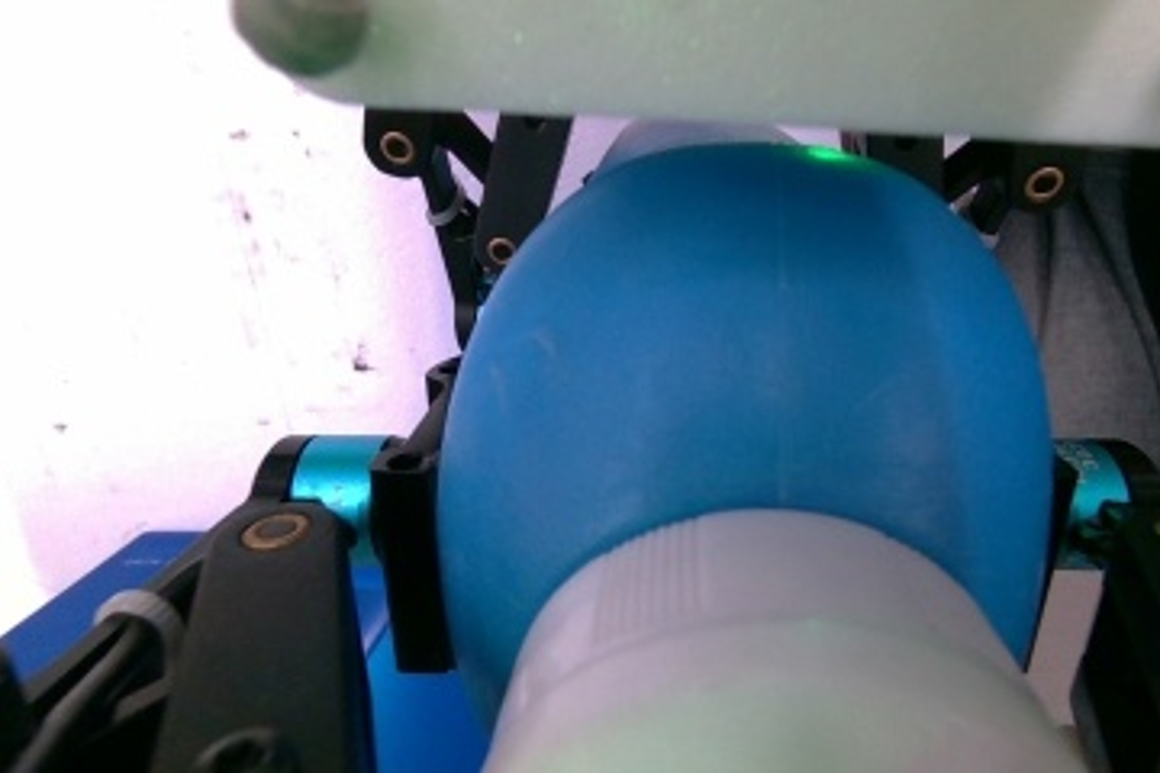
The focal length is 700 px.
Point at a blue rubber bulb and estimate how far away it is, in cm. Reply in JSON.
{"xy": [755, 346], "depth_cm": 7.4}
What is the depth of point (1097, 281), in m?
0.354
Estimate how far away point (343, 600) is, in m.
0.070
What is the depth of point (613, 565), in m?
0.069
